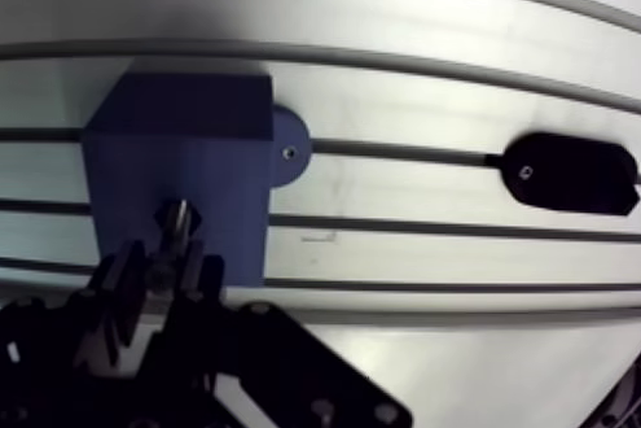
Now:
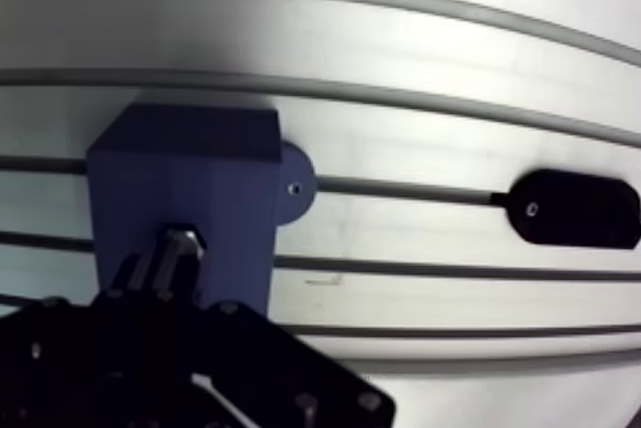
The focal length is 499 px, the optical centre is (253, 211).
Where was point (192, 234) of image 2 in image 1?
[185, 204]
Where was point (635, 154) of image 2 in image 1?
[632, 119]
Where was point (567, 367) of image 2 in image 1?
[561, 323]
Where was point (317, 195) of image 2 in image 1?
[312, 156]
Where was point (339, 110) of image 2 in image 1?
[333, 75]
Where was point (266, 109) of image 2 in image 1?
[259, 75]
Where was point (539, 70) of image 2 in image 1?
[536, 35]
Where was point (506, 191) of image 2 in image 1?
[501, 152]
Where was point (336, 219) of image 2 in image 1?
[330, 179]
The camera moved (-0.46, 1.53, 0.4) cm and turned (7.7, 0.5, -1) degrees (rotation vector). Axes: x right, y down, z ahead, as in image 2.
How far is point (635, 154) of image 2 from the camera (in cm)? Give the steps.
In image 1: (632, 119)
Lens distortion: too large to triangulate
Estimated depth: about 24.3 cm
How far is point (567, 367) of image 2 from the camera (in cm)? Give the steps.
In image 1: (561, 323)
Lens distortion: too large to triangulate
Estimated depth: about 31.4 cm
